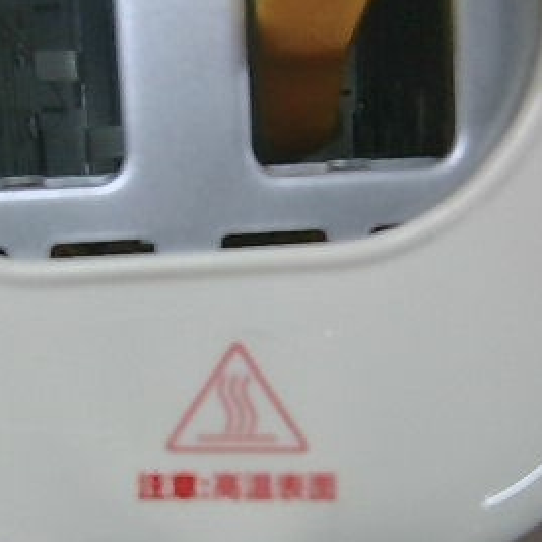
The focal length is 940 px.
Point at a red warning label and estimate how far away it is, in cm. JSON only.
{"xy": [238, 415], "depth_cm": 11.8}
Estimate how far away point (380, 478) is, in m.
0.120
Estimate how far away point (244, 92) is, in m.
0.115
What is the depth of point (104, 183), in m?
0.119
